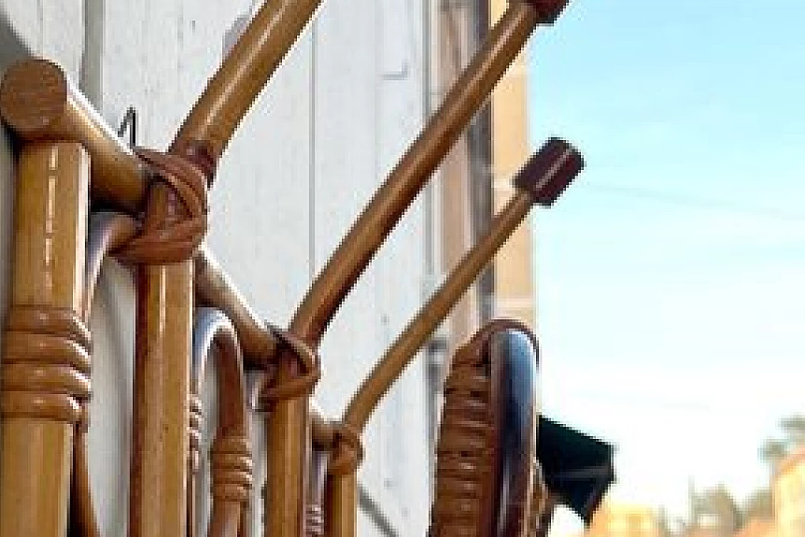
What's the depth to the bamboo pole @ 399,354? Measure in inches. Digits only.
48.9

Estimate how far the bamboo knot joint @ 176,221 lies from the bamboo pole @ 399,354 in the physical scene. Measure in inches. Digits only.
18.4

I'm curious how long the bamboo knot joint @ 176,221 is. Measure in inches. Digits only.
1.5

